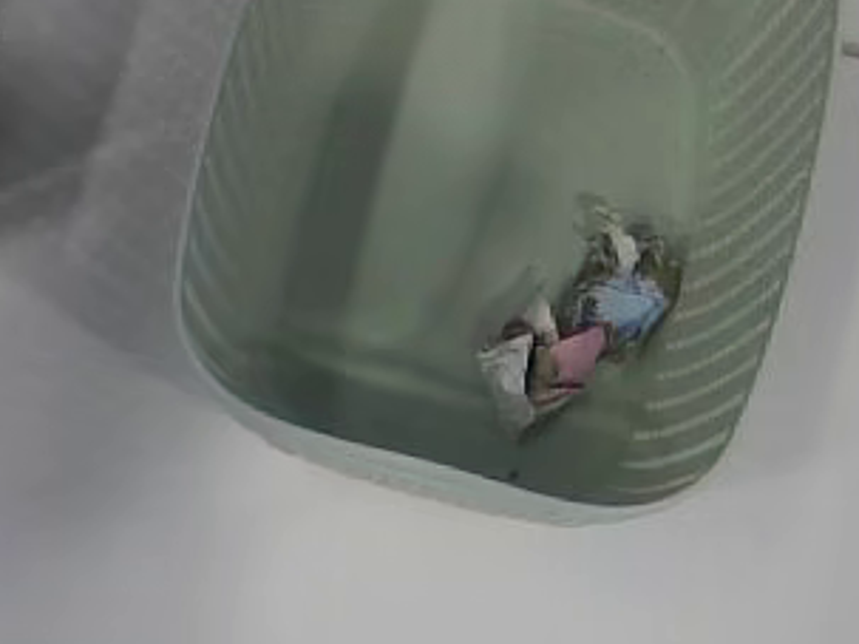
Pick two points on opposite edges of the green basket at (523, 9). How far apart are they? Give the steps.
Real span ≈ 15.8 cm
Opposite edges: (231, 59), (804, 209)
Span in pixels = √((804 − 231)² + (209 − 59)²) = 592 px
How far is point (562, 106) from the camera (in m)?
0.47
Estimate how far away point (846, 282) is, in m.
0.47
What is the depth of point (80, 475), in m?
0.41
